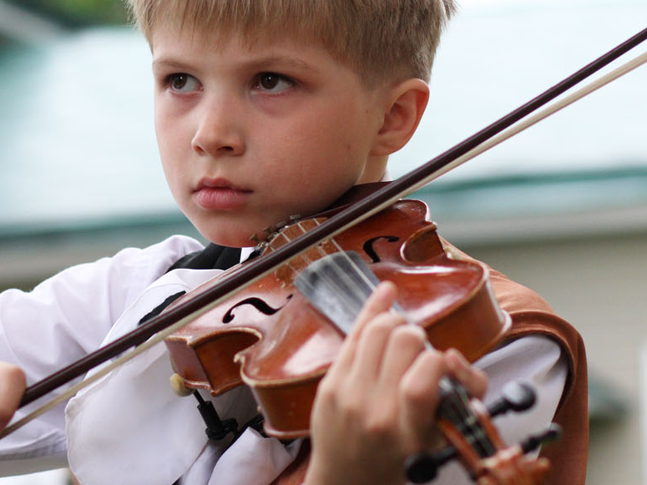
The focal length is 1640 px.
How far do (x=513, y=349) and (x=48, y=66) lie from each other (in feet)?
43.3

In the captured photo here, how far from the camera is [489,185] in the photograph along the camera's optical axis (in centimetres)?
1036

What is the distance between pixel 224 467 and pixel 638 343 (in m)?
9.17

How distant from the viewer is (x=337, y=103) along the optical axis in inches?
60.8

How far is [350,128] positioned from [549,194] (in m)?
8.83

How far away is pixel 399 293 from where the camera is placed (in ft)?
4.66

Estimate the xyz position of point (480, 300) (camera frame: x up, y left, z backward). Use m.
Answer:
(-0.05, -0.13, -1.35)

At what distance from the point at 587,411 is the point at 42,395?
506 millimetres

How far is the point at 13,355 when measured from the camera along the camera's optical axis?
1.75 meters

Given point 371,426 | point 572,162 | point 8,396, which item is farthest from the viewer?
point 572,162

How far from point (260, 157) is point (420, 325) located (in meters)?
0.30

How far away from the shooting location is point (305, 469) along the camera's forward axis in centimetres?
145

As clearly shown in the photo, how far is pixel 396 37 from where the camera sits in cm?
161

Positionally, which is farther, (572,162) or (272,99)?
(572,162)

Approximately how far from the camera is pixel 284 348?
139 cm

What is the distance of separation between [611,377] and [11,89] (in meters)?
6.07

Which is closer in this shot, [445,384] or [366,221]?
[445,384]

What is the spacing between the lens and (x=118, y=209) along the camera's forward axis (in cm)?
1065

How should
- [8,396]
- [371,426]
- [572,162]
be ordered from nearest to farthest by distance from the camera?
[371,426], [8,396], [572,162]

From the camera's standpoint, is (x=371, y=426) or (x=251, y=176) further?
(x=251, y=176)

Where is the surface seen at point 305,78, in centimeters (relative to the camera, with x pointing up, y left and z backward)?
(15, 2, -152)

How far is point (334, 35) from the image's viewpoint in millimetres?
1535

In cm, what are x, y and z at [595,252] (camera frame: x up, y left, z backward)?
(-6, -171, -1044)
